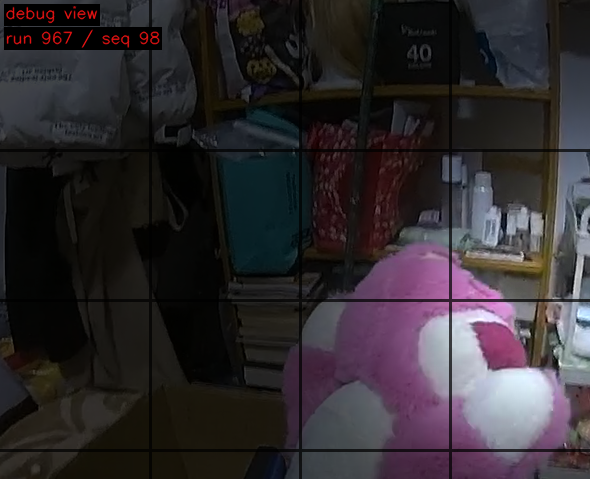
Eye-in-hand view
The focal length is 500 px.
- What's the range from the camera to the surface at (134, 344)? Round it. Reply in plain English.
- From the viewpoint of this photo, the surface at (134, 344) is 45 inches away.
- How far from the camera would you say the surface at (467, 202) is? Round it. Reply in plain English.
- The distance from the camera to the surface at (467, 202) is 38 inches.
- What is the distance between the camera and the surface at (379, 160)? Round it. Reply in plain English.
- Looking through the camera, the surface at (379, 160) is about 36 inches away.
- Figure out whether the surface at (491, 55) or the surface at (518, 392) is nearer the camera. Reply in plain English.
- From the camera's viewpoint, the closer of the surface at (518, 392) and the surface at (491, 55) is the surface at (518, 392).
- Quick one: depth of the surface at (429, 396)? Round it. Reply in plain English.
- Looking through the camera, the surface at (429, 396) is about 4 inches away.
